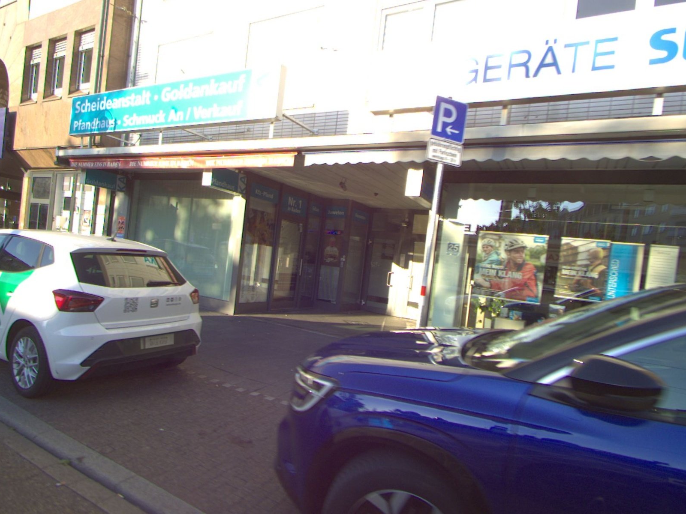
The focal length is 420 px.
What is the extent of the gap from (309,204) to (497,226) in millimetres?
5635

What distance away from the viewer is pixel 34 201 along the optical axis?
1294 cm

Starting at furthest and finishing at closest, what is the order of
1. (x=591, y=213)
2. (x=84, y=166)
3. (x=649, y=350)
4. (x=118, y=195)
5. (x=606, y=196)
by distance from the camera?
(x=118, y=195), (x=84, y=166), (x=591, y=213), (x=606, y=196), (x=649, y=350)

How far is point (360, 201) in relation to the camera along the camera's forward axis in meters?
11.3

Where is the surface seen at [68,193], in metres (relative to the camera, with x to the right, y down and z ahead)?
(-8.40, -1.86, 12.54)

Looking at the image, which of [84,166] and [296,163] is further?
[84,166]

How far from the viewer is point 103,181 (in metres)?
10.1

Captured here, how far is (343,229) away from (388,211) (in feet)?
5.19

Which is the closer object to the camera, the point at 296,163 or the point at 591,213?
the point at 296,163

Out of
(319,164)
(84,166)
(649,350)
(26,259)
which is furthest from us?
(84,166)

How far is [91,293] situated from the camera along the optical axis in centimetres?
358

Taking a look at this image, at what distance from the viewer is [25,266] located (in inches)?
152

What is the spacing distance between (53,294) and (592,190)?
23.8 ft

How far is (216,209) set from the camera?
14200mm

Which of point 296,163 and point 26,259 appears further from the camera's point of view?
point 296,163

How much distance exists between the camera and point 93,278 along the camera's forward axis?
3644 millimetres

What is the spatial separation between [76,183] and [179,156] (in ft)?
20.4

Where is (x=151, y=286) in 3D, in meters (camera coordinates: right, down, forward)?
(-1.88, 0.28, 4.04)

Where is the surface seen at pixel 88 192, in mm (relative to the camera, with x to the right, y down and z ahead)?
(-7353, -1810, 11897)

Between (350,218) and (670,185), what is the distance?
22.5ft

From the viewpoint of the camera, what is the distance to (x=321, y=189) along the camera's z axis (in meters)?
10.1

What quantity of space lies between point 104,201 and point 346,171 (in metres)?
7.35

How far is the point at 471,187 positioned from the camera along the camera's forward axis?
6.89 m
